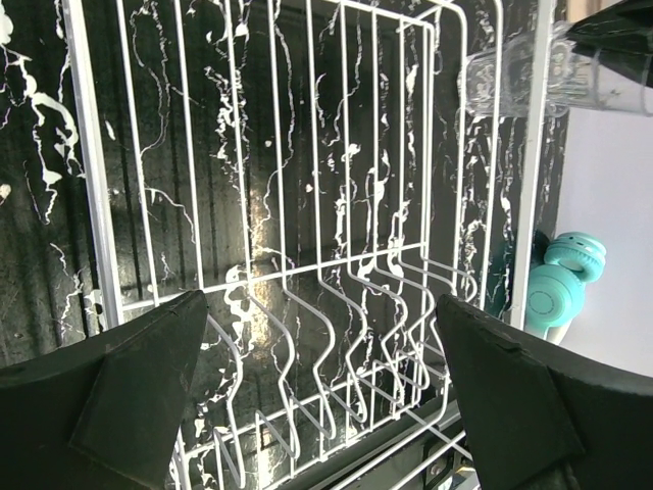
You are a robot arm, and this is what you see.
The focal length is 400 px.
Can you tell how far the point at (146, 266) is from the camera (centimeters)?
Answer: 24.4 cm.
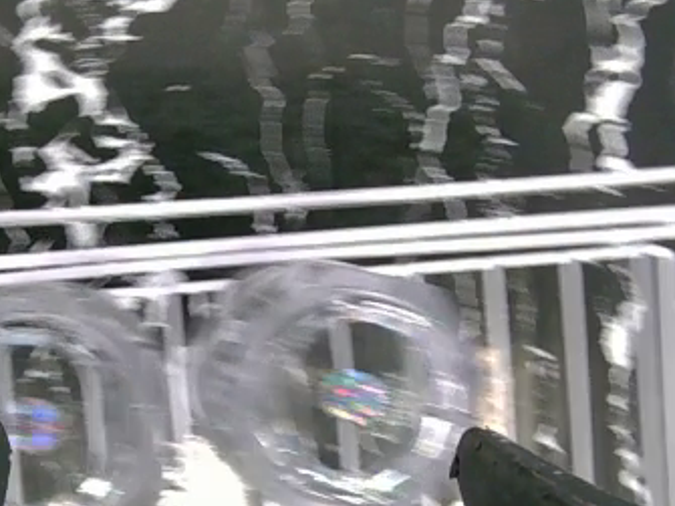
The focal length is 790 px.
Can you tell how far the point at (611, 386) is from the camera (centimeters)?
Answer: 33.5 cm.
